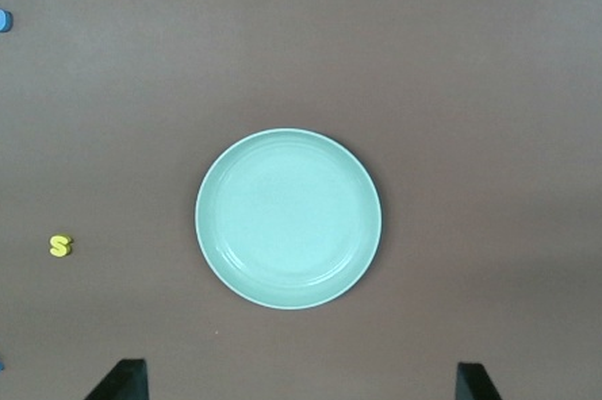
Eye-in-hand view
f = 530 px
Operator: For a 10 centimeters opening, is the green plate narrow enough? Answer in JSON.
Robot: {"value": false}
Operator: How far away from the viewer does the green plate sit (cm)? Answer in JSON.
Robot: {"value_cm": 57.8}
